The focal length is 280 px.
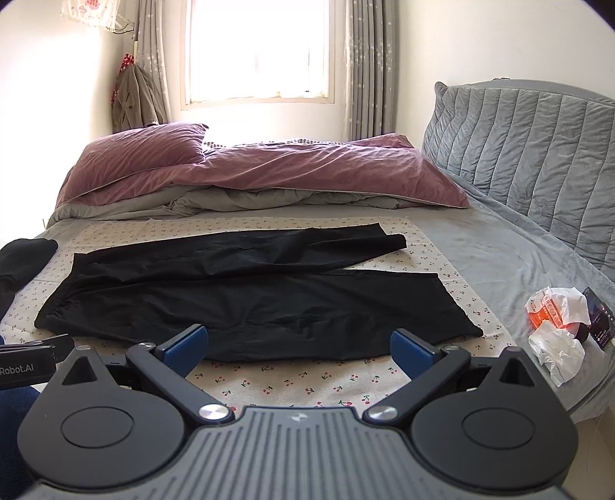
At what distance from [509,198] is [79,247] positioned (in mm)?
1424

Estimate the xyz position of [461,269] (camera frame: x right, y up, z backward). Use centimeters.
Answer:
(37.4, -1.3, -57.6)

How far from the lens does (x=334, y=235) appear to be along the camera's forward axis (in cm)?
70.9

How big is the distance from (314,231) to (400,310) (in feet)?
1.025

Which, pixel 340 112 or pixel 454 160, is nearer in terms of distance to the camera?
pixel 454 160

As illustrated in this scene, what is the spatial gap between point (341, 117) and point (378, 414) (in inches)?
97.97

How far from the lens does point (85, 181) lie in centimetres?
83.4

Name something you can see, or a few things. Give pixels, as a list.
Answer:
- grey quilted headboard (538, 162)

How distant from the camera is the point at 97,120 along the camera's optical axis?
1.685m

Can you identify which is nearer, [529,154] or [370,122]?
[529,154]

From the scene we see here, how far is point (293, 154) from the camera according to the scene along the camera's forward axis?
0.893 m

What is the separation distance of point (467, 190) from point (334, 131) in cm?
147.7

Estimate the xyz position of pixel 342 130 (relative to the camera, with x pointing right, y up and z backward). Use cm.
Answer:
(38.5, 110.2, -218.2)

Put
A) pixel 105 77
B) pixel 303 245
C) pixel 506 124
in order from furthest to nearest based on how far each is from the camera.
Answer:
pixel 105 77, pixel 506 124, pixel 303 245

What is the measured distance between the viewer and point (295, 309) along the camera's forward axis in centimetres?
47.5

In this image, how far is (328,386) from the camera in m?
0.337

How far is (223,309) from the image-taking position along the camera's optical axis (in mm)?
470

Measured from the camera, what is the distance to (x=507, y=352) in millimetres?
74
